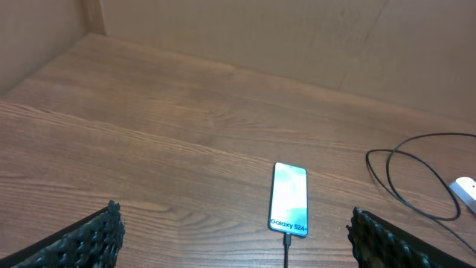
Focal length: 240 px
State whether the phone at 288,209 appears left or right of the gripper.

right

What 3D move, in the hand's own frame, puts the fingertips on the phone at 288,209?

Right 9.8 centimeters, then down 27.0 centimeters, then forward 29.2 centimeters.

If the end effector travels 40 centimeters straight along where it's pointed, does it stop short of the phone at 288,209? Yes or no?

No.

